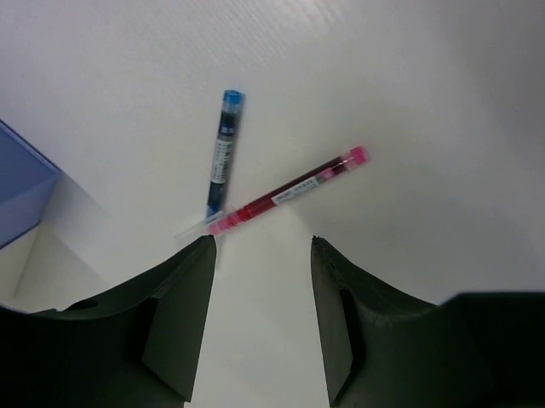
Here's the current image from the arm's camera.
Would you be wrong to say the small light-blue drawer near (29, 176) is in neither the centre nor the left of the picture?
Yes.

Is the right half of the image free of the part of the small light-blue drawer near (29, 176)?
Yes.

